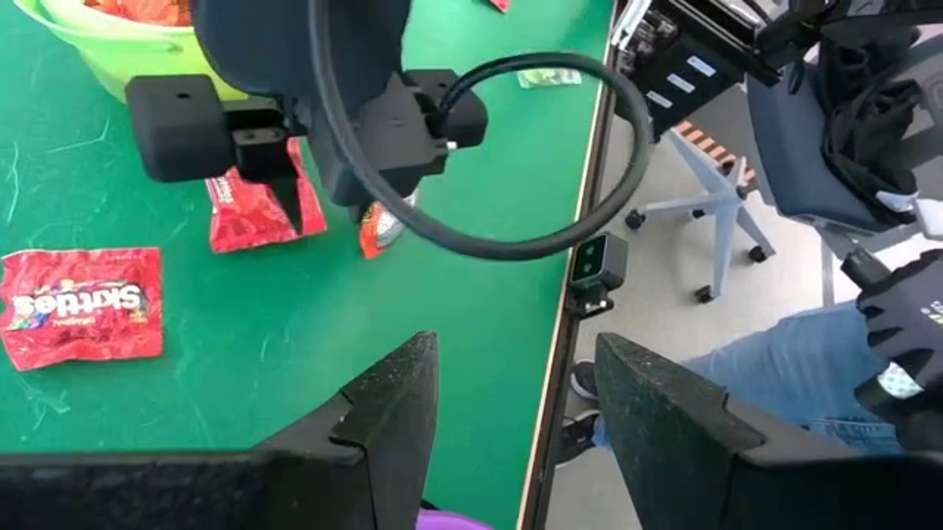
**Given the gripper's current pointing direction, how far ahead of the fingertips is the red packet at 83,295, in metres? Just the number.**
0.167

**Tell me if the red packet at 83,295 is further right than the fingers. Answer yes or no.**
No.

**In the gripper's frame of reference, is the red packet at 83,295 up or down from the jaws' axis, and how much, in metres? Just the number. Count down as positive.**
0.057

